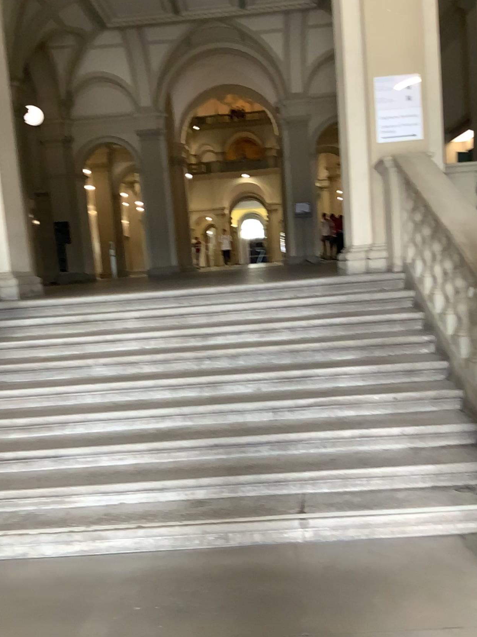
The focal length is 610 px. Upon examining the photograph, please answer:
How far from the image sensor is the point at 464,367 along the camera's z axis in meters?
4.10

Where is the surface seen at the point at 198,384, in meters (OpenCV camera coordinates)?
(-0.30, 0.49, 4.54)

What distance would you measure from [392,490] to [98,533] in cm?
168

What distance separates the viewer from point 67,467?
3795mm

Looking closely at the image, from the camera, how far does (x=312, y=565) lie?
3.04 meters

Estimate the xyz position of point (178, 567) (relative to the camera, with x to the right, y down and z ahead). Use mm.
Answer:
(-306, 1271, 3106)

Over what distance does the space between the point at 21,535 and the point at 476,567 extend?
2437 mm

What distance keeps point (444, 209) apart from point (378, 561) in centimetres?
246

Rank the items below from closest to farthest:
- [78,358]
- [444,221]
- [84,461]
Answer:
[84,461] < [444,221] < [78,358]

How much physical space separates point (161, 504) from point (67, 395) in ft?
4.46

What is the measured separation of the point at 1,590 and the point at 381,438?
90.6 inches

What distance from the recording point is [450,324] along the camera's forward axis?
14.4 feet

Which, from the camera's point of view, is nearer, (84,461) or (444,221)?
(84,461)

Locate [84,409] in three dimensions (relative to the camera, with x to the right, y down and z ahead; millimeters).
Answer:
(-1101, 655, 4349)

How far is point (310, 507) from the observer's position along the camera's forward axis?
343 centimetres

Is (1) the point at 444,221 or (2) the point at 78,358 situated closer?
(1) the point at 444,221

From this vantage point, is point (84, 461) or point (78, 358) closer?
point (84, 461)

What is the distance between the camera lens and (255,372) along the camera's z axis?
4532mm

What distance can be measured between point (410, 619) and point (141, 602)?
120cm

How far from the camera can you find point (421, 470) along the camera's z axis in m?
3.58

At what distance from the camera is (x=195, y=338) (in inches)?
197

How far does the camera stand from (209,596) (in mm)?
2816

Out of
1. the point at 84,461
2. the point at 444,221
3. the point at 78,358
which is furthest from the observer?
the point at 78,358
